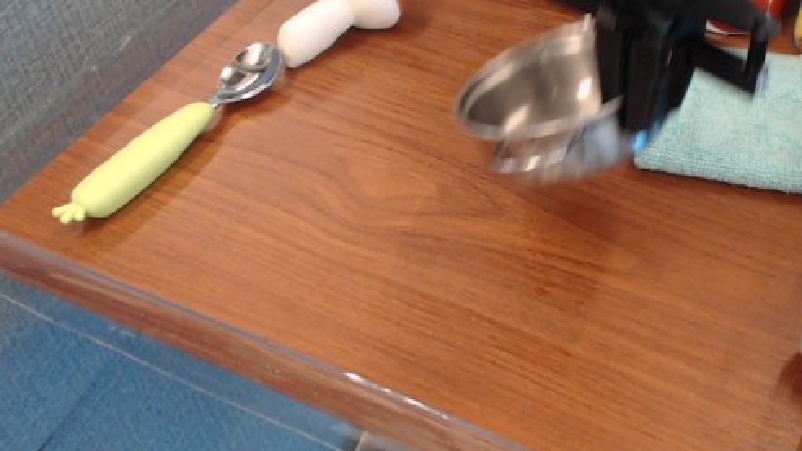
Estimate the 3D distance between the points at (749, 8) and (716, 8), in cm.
1.2
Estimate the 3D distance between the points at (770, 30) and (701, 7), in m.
0.026
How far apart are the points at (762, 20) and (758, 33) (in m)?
0.007
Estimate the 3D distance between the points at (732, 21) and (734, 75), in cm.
2.3
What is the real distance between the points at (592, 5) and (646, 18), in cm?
2.6
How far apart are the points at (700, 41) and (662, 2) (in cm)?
2.2
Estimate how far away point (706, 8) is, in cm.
35.3
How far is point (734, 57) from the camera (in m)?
0.363
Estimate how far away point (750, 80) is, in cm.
35.8
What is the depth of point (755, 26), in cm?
34.5
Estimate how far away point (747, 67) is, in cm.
35.8
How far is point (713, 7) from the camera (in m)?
0.354
